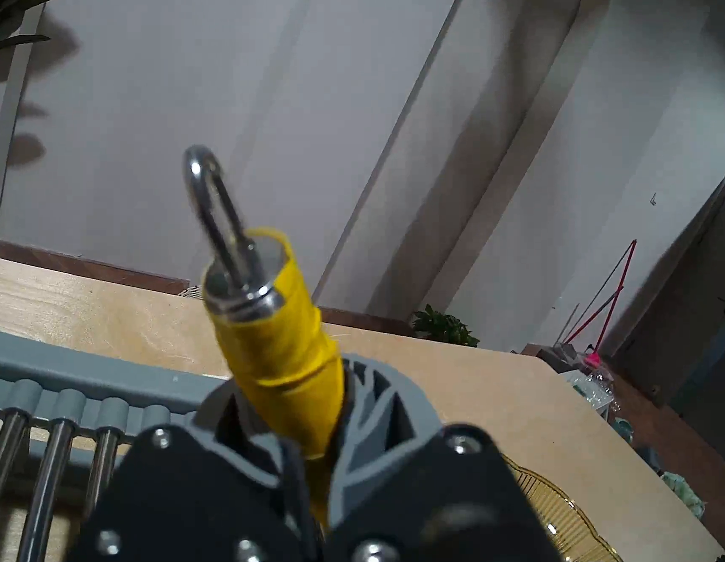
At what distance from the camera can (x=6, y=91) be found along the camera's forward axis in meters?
0.998

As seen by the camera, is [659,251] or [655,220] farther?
[659,251]

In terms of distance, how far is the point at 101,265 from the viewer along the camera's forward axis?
1.574 meters

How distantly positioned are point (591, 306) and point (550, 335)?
43.8 centimetres

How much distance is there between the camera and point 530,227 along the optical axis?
2.218m

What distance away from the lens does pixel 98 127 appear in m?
1.310

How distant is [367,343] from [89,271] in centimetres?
151.0

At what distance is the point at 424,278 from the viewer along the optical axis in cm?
237.4

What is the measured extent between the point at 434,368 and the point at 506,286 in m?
2.051

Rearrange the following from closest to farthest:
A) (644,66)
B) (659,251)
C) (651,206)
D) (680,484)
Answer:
(680,484) < (644,66) < (651,206) < (659,251)

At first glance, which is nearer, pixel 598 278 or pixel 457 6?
pixel 457 6

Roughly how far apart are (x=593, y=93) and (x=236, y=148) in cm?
173.5

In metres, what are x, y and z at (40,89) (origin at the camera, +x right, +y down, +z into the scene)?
(-1.097, -0.642, 1.159)

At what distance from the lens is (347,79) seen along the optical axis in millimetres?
1408

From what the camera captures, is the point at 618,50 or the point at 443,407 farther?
the point at 618,50

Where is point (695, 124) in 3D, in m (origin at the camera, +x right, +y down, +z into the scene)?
(2.541, -1.124, 2.795)

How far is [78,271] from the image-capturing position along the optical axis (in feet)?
4.784

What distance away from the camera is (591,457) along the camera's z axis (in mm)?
465

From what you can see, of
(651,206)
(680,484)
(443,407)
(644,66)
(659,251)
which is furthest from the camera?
(659,251)

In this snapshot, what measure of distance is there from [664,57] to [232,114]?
91.40 inches

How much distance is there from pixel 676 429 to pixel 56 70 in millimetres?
4473

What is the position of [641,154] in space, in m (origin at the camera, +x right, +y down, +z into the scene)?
(1.669, -0.725, 2.321)

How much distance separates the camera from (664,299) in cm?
364.7
